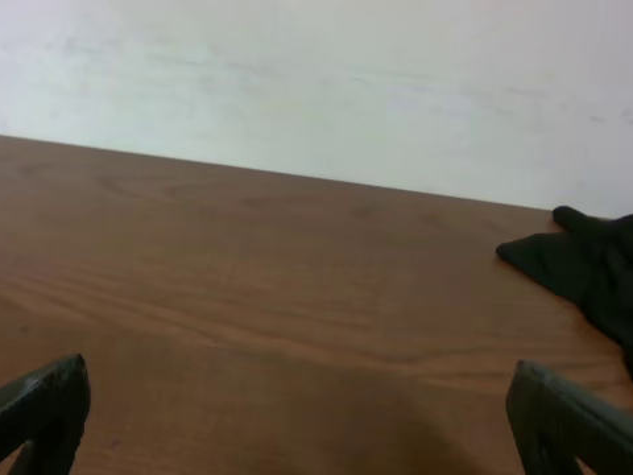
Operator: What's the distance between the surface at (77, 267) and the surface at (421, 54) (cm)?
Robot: Around 44.0 centimeters
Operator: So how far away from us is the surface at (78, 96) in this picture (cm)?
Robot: Around 60.3 centimeters
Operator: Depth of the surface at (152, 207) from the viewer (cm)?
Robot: Around 48.9 centimeters
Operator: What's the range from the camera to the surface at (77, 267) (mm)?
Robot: Around 381 millimeters
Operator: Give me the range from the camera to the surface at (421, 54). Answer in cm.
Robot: Around 51.1 centimeters
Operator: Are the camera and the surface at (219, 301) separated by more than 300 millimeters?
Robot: Yes
